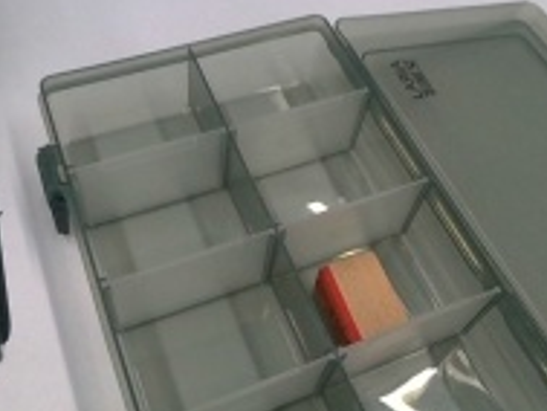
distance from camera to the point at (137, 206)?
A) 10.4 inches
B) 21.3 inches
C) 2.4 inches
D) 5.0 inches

A

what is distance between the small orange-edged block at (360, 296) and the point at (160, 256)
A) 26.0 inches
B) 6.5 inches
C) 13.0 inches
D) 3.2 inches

D

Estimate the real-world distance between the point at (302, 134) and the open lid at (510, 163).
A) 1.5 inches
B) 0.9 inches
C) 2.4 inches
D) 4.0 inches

D

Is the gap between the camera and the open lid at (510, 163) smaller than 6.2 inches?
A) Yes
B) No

B

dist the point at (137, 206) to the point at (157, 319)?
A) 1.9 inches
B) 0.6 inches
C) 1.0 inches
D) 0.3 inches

A

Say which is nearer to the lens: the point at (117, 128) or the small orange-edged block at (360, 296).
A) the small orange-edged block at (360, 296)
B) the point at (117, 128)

A

